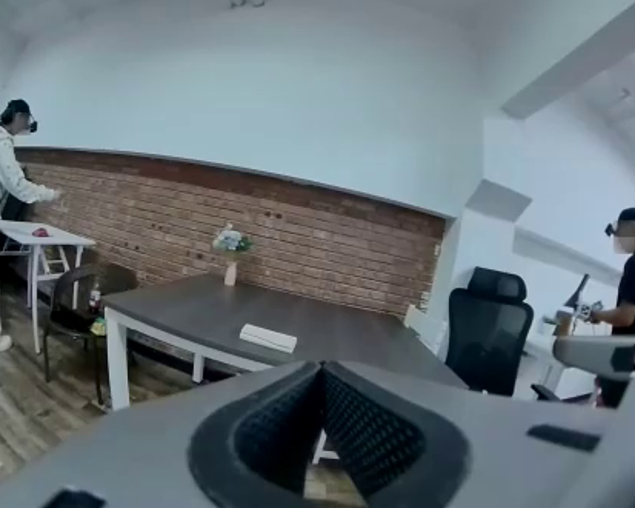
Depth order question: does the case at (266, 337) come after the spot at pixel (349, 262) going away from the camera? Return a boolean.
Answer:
False
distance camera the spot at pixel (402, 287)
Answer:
1.41m
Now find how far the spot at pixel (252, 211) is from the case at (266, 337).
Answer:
0.93m
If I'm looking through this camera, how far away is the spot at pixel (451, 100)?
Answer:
1.22m
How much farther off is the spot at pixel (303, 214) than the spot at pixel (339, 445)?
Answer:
1.30m
